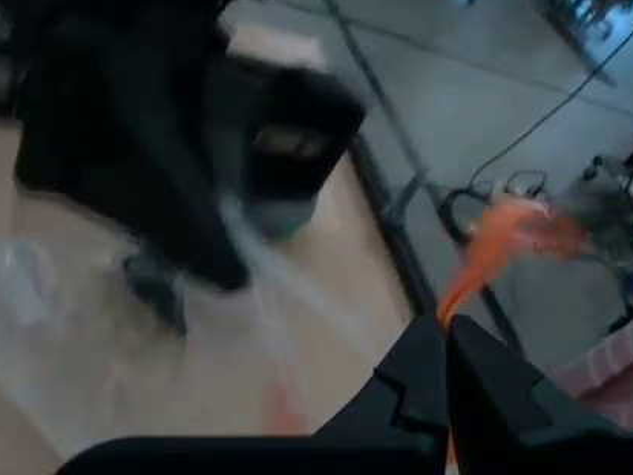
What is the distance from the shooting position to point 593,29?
4.439 m

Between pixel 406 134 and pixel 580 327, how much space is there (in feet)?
3.438

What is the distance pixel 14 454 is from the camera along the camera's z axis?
0.277 metres

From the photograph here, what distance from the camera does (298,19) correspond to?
96.37 inches

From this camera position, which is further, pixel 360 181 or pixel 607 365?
pixel 607 365

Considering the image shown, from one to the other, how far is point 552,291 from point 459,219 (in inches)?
17.75

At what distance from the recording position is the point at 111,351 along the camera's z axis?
328 millimetres

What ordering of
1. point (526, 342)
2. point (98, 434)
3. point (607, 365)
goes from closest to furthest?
point (98, 434) → point (607, 365) → point (526, 342)

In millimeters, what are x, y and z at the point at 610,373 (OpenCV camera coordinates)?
(531, 246, 827)

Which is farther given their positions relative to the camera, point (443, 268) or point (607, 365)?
point (443, 268)

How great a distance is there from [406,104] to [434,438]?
235.7cm

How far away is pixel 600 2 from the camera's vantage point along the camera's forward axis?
4.430m

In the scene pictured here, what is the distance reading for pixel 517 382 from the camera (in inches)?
2.68

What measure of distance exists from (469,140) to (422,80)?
452mm

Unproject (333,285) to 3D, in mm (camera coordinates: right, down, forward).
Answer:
(16, 42, 435)

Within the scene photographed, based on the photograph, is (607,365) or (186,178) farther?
(607,365)

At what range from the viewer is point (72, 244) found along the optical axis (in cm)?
36.7

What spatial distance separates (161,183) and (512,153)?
8.202 feet

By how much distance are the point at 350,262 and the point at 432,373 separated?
1.266ft

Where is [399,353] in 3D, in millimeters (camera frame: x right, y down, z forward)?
(14, 19, 82)

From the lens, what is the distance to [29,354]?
1.014 feet

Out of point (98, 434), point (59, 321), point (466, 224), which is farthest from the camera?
point (466, 224)

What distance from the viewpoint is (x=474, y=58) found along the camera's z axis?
3027 mm
